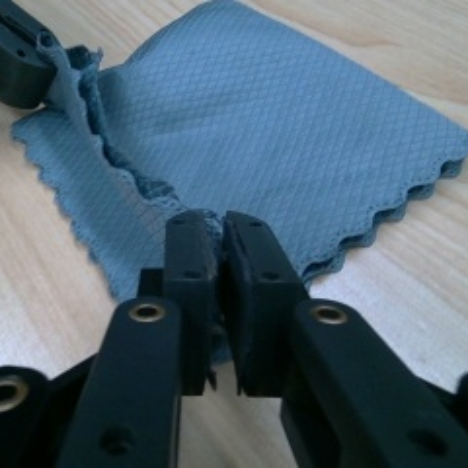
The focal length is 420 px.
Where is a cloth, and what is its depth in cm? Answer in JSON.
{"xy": [238, 121], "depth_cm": 14.6}
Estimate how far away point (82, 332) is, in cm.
12.0
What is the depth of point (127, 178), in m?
0.125
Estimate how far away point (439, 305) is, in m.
0.113
